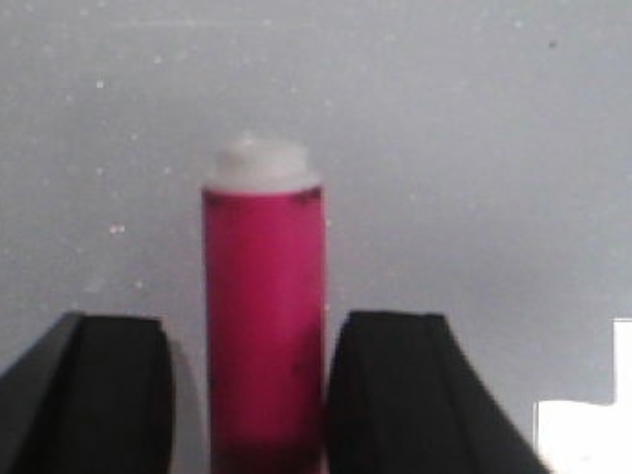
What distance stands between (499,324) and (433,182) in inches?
0.89

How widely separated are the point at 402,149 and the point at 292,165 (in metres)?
0.017

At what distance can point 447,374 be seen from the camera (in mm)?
101

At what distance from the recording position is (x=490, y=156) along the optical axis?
12.7 cm

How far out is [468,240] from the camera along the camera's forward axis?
129 millimetres

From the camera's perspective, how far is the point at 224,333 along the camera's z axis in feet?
0.380

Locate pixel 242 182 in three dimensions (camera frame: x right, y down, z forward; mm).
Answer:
(-9, -7, 113)

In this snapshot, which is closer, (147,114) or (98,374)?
(98,374)

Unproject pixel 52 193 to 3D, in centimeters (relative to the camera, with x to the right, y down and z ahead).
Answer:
(-3.7, -0.6, 12.4)

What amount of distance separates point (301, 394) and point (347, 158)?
33 millimetres

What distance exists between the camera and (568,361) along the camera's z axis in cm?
13.3

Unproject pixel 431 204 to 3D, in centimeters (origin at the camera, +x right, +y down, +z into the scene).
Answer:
(1.6, -0.5, 12.8)

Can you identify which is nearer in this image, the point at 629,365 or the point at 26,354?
the point at 26,354

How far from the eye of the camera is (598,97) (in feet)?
0.415

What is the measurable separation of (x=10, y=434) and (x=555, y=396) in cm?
8.1

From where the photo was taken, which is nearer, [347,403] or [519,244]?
[347,403]

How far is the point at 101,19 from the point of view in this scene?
12.0cm

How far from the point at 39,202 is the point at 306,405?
0.153 ft

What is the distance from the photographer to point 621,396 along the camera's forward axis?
0.440 feet

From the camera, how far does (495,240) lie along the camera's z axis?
12.9cm
